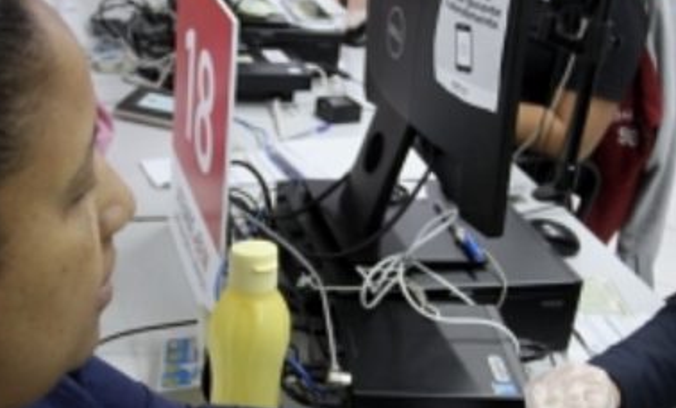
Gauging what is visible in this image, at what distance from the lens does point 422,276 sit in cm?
130

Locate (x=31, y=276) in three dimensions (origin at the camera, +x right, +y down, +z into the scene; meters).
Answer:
(-0.18, 0.04, 0.62)

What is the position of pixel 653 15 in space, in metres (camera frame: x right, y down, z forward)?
(0.64, -0.38, 2.05)

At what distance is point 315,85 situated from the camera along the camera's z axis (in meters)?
2.24

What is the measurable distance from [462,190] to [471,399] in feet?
0.94

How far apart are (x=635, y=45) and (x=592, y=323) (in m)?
0.76

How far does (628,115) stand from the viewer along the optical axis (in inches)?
83.3

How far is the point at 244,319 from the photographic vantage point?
1.00 m

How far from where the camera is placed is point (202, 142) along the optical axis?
117cm

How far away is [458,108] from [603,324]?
416mm

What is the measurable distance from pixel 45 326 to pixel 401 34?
2.69ft

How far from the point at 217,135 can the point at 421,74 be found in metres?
0.32

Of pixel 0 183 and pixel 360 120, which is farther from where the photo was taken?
pixel 360 120

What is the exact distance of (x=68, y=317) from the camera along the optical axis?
66 centimetres

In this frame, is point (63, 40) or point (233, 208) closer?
point (63, 40)

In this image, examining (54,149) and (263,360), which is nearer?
(54,149)

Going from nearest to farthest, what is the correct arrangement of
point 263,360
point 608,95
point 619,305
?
point 263,360 → point 619,305 → point 608,95

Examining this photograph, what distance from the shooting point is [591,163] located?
212 cm

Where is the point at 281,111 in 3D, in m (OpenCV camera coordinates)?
(-0.11, -0.18, 2.08)

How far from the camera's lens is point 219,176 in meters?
1.08

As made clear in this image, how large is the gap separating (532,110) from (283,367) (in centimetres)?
109

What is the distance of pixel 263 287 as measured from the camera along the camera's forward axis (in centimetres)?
100

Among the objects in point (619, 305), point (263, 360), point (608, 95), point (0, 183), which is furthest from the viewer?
point (608, 95)
